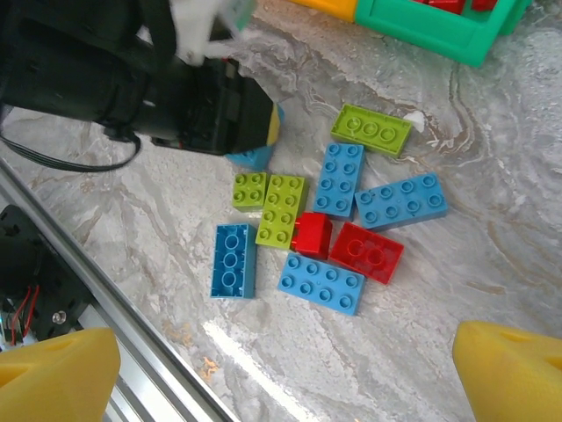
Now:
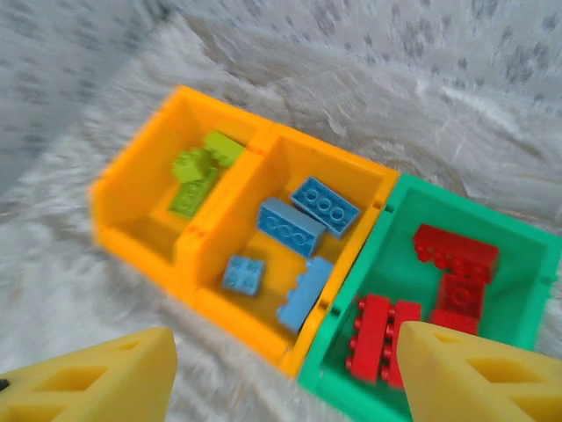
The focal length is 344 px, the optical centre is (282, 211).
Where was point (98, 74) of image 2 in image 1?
out of view
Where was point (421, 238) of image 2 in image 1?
out of view
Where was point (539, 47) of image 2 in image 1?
out of view
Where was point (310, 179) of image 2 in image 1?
out of view
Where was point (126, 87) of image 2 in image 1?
out of view
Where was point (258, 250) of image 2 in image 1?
out of view
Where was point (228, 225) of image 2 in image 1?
out of view
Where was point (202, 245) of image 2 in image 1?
out of view
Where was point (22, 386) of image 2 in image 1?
on the gripper
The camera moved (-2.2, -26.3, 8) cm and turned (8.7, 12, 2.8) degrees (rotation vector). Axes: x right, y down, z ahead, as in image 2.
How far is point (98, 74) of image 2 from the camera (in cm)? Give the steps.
Same point in image 1: out of view, so can't triangulate
Depth by eye ≈ 54.9 cm
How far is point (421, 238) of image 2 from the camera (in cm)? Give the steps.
Same point in image 1: out of view, so can't triangulate
Depth by eye ≈ 29.3 cm
